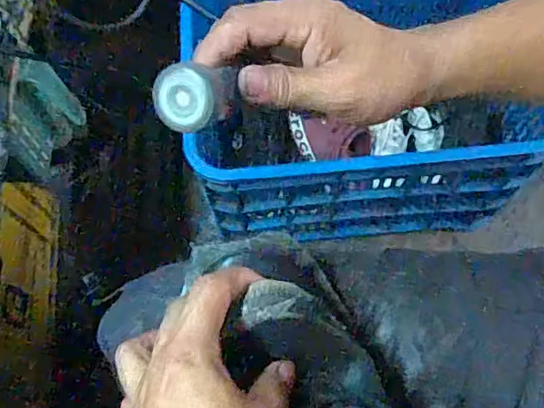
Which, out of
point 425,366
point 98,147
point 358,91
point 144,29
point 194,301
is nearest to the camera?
point 194,301

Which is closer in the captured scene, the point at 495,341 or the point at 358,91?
the point at 358,91

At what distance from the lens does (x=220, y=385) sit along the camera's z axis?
0.24m

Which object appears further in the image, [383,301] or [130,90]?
[130,90]

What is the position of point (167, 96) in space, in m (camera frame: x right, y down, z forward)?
(-0.048, -0.049, 0.250)

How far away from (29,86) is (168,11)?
18.3cm

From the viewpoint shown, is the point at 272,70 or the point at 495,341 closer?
the point at 272,70

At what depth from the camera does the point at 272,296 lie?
0.30 meters

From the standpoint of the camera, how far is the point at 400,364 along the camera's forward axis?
1.223 feet

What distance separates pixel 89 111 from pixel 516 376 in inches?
16.99

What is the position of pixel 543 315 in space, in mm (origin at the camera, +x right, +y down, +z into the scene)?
(191, 79, 380)

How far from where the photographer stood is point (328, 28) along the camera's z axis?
11.72 inches

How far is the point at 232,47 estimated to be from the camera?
29.0 centimetres

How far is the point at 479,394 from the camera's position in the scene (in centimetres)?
35.9

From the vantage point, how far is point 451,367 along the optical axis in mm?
371

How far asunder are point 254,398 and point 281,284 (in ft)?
0.22

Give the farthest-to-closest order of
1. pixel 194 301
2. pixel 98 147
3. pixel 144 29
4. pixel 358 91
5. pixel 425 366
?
pixel 144 29 → pixel 98 147 → pixel 425 366 → pixel 358 91 → pixel 194 301

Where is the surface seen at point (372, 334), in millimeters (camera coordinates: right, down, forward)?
(72, 94, 383)

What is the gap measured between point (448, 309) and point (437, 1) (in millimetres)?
661

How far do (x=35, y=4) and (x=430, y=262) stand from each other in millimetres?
429

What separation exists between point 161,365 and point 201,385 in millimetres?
26

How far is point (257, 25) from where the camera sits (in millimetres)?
290

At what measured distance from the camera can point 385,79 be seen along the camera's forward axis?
306 mm
